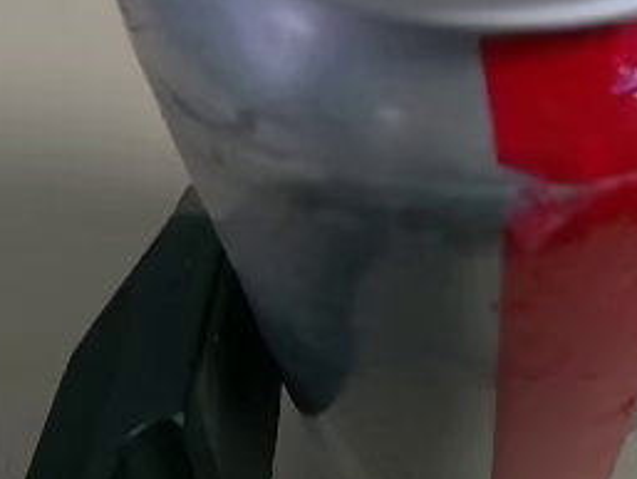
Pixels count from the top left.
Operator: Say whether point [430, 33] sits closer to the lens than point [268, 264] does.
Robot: Yep.
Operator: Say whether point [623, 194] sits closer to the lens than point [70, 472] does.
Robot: Yep.
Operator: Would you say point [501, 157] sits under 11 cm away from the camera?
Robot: Yep.
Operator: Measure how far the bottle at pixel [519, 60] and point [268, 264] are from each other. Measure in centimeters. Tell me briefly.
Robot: Estimated: 2.9 cm.
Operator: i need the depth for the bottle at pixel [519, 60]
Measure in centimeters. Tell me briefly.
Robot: Maybe 5.1 cm.
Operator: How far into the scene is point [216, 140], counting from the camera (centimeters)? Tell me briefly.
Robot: The depth is 6.3 cm.
